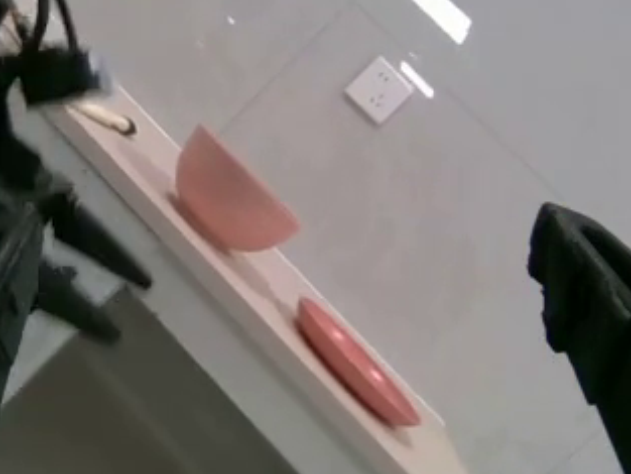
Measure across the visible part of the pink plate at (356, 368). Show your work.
Actual size ≈ 14.6 cm
Edges: (298, 310), (412, 424)
Size in pixels = √((412 - 298)² + (424 - 310)²) = 161 px
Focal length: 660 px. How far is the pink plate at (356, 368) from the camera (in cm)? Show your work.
Depth = focal length × actual size / size in pixels = 660 × 14.6 / 161 = 59.9 cm
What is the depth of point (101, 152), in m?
0.563
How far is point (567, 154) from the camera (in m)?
1.058
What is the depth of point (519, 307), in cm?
106.4
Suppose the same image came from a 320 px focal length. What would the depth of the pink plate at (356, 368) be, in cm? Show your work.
Depth = focal length × actual size / size in pixels = 320 × 14.6 / 161 = 29.0 cm
